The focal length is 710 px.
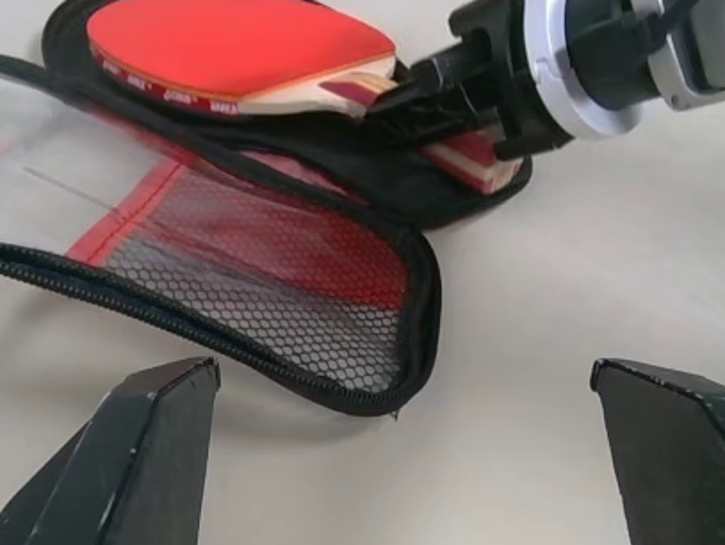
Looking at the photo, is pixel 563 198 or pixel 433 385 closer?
pixel 433 385

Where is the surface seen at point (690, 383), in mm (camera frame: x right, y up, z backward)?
(39, -13, -84)

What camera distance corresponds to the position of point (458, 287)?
288mm

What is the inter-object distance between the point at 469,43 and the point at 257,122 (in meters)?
0.117

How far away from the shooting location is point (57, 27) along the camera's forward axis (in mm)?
385

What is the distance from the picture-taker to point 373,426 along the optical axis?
22.8 cm

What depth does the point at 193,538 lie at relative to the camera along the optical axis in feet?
0.276

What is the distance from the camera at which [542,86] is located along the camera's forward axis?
0.240 metres

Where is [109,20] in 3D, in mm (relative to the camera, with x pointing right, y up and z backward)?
(-136, 135, -383)

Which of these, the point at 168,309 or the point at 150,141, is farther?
the point at 150,141

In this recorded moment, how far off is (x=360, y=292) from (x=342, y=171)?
7.1cm

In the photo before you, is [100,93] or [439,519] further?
[100,93]

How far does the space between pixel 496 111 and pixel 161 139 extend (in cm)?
15.1

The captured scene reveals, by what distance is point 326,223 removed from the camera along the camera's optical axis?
0.296 meters

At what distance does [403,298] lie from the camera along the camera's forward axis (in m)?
0.269

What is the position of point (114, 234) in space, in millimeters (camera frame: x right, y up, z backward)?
(-92, 14, -261)

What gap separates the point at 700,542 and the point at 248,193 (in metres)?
0.252

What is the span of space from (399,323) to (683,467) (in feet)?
0.595

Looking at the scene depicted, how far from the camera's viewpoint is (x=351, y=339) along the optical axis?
0.247 meters

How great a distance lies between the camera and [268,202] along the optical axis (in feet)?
0.984

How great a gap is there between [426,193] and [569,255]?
0.069 m
